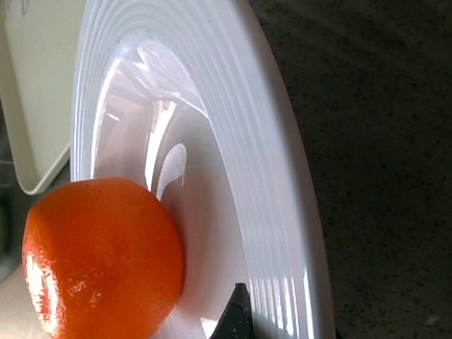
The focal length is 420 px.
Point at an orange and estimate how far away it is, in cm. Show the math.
Position in the image: (104, 257)
Opposite edges: (29, 285), (180, 240)
Span in the image = sqrt((180 - 29)**2 + (285 - 240)**2) = 158 px
Actual span ~ 5.9 cm
Depth = focal length * actual span / span in the image = 420 * 5.9 / 158 = 15.7 cm
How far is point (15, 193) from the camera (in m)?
0.437
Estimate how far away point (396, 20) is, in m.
0.154
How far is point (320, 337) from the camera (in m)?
0.062
